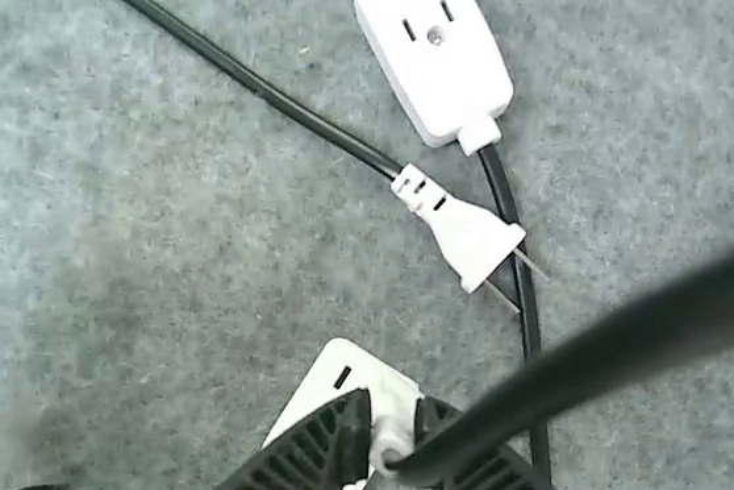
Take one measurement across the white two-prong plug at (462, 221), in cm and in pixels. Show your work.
Physical span: about 3.8 cm
Endpoints: (414, 166), (499, 265)
Span in pixels = sqrt((499 - 414)^2 + (265 - 166)^2) = 130 px
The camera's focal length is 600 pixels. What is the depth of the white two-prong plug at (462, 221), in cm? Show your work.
Depth = focal length * physical span / span in pixels = 600 * 3.8 / 130 = 17.5 cm
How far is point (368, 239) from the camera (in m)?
0.19
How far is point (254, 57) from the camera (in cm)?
19.2
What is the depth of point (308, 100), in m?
0.19
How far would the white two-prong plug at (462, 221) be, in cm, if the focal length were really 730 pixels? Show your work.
Depth = focal length * physical span / span in pixels = 730 * 3.8 / 130 = 21.3 cm
